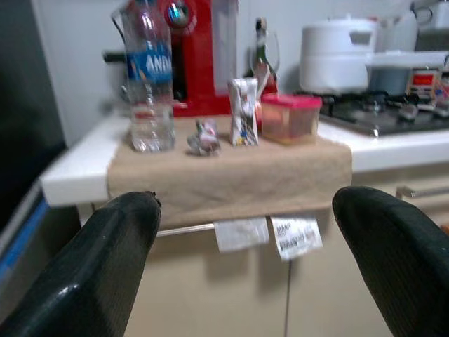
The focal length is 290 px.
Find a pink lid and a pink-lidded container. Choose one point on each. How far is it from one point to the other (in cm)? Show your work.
Pink lid: at (290, 101), depth ≈ 41.2 cm
Pink-lidded container: at (289, 115), depth ≈ 40.4 cm
Offset across the image ≈ 2.2 cm
Depth offset = 41.2 - 40.4 = 0.8 cm
Distance = sqrt(offset across the image^2 + depth offset^2) = sqrt(2.2^2 + 0.8^2) = 2.3 cm
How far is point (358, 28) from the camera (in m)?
0.665
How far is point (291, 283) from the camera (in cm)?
49.7
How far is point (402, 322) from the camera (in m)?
0.068
